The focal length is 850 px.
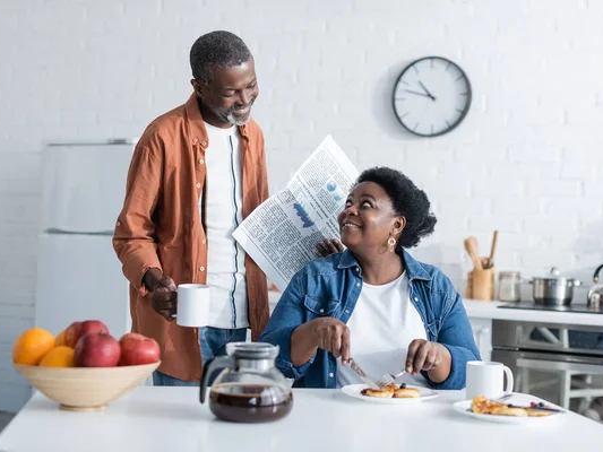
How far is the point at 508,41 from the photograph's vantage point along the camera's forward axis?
163 inches

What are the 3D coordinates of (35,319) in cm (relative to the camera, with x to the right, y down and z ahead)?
(-139, 49, 446)

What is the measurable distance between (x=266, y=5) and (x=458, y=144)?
51.0 inches

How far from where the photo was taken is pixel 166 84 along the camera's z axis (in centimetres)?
474

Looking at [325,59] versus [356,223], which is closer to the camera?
[356,223]

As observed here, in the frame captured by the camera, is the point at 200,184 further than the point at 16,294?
No

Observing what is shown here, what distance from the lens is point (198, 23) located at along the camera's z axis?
15.3 ft

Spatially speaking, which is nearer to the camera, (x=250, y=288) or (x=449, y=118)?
(x=250, y=288)

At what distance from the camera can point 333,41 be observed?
4433mm

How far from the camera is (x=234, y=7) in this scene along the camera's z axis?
182 inches

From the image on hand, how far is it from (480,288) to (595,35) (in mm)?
1311

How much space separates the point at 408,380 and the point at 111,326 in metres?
2.46

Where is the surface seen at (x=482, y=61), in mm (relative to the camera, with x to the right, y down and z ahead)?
(888, -807, 4169)

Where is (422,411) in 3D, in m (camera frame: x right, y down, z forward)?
(0.24, 0.37, 1.71)

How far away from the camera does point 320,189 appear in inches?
100

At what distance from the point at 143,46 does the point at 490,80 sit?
194 centimetres

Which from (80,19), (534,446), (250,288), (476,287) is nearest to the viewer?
(534,446)

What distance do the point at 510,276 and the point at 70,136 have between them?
262cm

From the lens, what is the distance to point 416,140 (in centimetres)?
428

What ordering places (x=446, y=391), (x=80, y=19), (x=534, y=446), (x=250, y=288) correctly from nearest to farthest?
1. (x=534, y=446)
2. (x=446, y=391)
3. (x=250, y=288)
4. (x=80, y=19)

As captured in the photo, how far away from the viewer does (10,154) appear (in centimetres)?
506

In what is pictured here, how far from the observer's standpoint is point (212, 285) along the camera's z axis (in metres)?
2.26

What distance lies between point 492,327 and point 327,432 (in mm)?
2182
